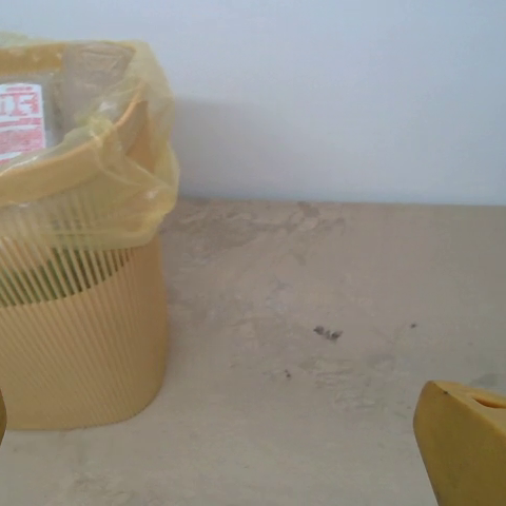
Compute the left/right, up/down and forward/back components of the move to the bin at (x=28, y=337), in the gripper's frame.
5.3 in to the left / 4.8 in down / 6.8 in forward

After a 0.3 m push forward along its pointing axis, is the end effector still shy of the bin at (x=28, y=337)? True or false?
false

